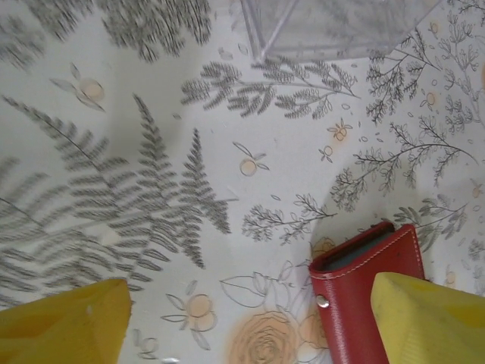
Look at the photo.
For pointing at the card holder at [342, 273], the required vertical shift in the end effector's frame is down.
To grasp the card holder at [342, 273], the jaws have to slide right.
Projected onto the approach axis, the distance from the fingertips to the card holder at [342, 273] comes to 0.040 metres.
